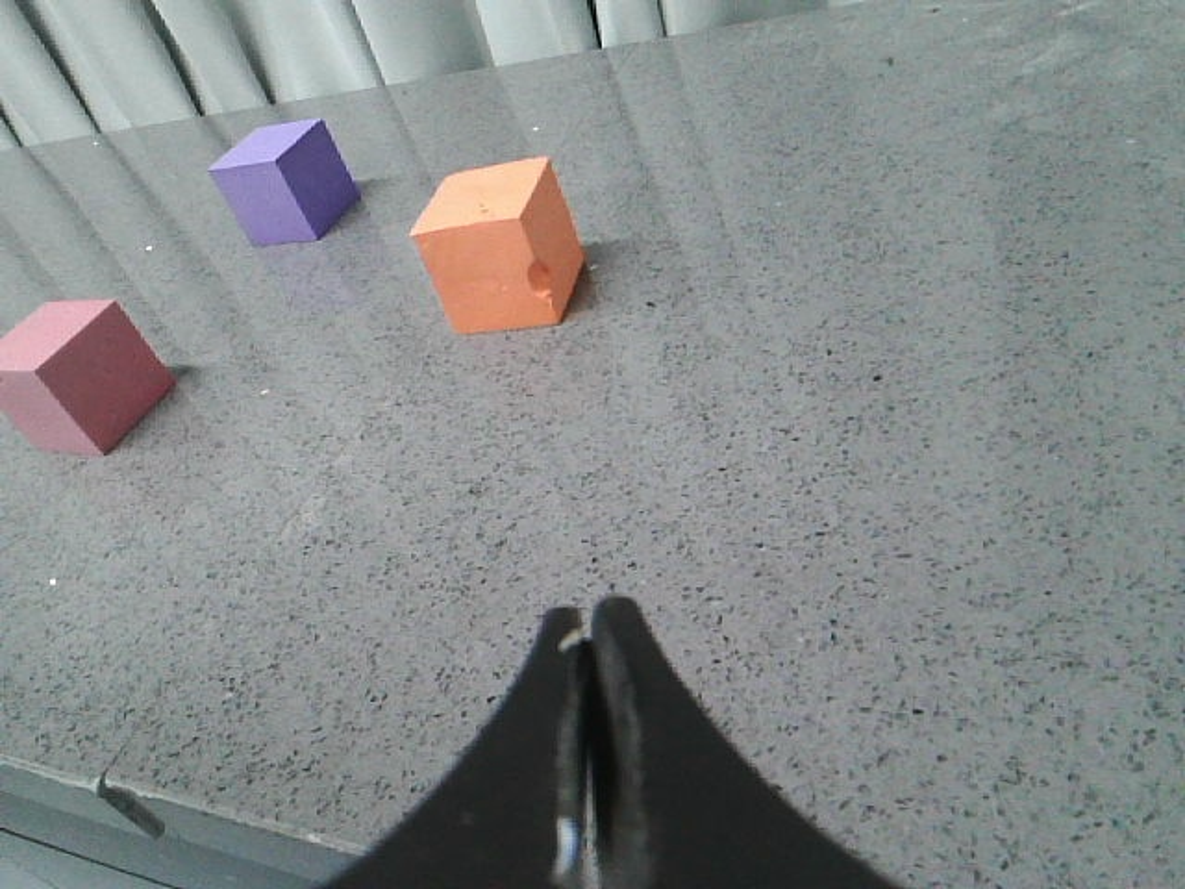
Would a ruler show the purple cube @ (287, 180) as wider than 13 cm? no
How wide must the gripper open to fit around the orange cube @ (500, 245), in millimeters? 81 mm
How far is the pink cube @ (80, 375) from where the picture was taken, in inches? 18.5 in
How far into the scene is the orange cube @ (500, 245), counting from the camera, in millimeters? 432 mm
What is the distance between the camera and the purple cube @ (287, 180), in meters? 0.595 m
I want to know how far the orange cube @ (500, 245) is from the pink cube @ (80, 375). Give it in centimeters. 22.9 cm
